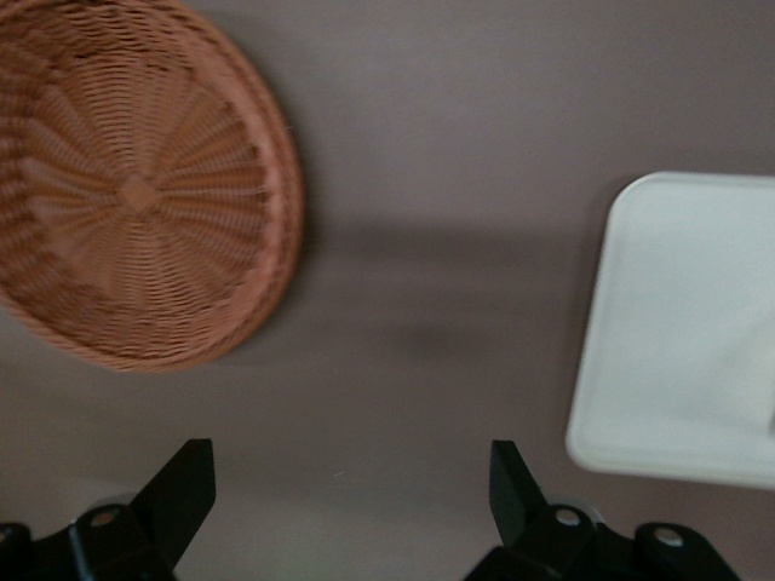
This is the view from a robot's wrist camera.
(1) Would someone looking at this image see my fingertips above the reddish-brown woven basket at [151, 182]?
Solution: No.
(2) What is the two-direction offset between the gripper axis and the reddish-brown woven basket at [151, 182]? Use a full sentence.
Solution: To line the gripper up with the reddish-brown woven basket at [151, 182] in its own frame, it should move 7.3in to the left and 4.3in up.
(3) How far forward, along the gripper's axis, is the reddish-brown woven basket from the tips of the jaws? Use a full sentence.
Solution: The axial distance from the jaws to the reddish-brown woven basket is 9.8in.
